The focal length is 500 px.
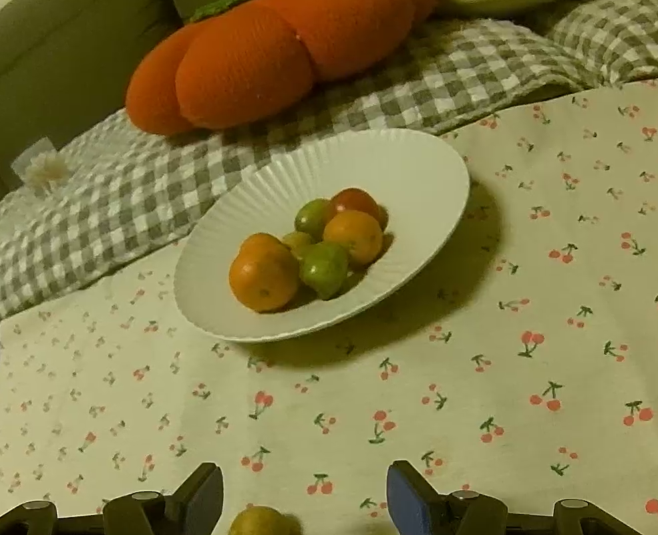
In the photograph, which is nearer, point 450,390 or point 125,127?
point 450,390

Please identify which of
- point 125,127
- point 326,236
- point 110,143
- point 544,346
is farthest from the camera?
point 125,127

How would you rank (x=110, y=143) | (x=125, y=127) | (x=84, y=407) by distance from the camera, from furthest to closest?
1. (x=125, y=127)
2. (x=110, y=143)
3. (x=84, y=407)

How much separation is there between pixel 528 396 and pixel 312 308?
0.13m

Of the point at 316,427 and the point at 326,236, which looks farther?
the point at 326,236

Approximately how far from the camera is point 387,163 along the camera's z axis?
362mm

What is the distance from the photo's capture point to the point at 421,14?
0.45 m

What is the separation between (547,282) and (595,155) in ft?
0.44

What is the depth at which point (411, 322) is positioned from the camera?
0.27 m

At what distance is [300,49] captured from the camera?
0.40 metres

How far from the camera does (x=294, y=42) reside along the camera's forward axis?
0.40m

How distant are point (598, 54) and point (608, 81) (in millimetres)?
49

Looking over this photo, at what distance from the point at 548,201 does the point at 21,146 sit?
3.573 feet

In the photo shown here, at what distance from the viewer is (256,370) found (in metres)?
0.29

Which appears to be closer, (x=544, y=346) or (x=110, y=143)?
(x=544, y=346)

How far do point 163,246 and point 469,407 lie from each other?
34.1 centimetres

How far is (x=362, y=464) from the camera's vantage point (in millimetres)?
220

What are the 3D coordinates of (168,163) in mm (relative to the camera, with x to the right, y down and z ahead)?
(-160, -109, 481)

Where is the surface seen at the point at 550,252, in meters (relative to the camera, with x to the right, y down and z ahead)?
(0.127, -0.012, 0.269)

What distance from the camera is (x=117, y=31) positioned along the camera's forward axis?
84.5 cm

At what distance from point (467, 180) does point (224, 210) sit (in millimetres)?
195

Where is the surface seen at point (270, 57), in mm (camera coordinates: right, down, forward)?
(-47, -181, 397)

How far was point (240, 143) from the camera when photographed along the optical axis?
45.8 cm
